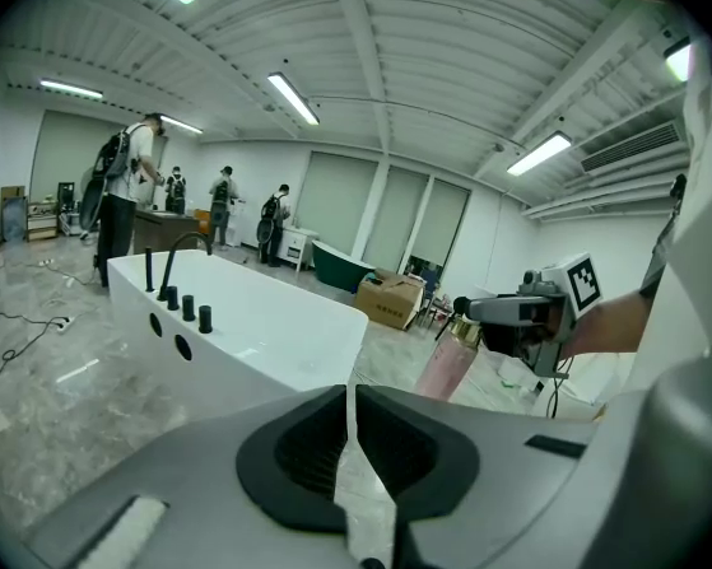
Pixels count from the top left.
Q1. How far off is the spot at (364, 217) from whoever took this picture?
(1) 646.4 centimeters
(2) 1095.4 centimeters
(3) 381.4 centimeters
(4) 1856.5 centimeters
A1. 3

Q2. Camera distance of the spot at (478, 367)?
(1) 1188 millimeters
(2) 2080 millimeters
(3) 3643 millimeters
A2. 2

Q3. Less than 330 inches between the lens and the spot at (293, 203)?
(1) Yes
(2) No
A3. 1

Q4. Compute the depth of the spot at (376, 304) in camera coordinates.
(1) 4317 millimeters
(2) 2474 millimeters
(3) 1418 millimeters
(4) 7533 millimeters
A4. 2

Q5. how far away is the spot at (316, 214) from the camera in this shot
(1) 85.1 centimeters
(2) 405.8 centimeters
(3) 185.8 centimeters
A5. 2

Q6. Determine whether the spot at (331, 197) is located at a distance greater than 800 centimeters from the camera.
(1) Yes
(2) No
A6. 2

